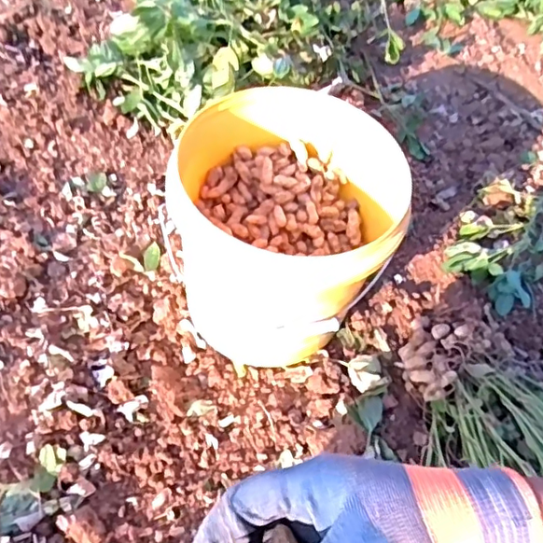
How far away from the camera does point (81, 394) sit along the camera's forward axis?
2.302 feet

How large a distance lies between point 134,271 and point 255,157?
24.8 centimetres

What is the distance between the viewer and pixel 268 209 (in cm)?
69.4

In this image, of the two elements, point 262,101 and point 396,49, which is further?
point 396,49

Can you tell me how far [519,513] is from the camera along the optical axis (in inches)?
9.47

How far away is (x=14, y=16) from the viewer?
1.068 metres

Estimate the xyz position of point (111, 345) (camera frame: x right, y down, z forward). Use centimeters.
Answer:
(-21.2, 9.8, 74.6)

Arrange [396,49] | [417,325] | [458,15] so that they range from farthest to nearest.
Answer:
1. [458,15]
2. [396,49]
3. [417,325]

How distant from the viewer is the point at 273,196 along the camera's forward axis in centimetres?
69.8

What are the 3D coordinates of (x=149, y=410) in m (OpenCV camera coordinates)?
(-0.153, 0.174, 0.709)

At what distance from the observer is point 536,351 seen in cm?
78.2

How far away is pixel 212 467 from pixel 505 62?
99.4cm

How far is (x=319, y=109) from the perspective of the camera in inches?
26.67

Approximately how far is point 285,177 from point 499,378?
350 millimetres

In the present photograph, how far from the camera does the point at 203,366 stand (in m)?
0.755

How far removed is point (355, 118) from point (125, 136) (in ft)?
1.489

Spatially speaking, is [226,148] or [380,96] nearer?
[226,148]

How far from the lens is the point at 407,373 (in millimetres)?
721

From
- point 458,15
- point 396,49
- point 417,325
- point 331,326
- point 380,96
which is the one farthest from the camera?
point 458,15

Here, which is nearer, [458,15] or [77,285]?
[77,285]

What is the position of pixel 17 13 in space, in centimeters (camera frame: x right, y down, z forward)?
(-48.5, -49.2, 107.4)

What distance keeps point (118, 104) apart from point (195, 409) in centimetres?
53.6

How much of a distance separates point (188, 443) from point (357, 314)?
27.9 cm
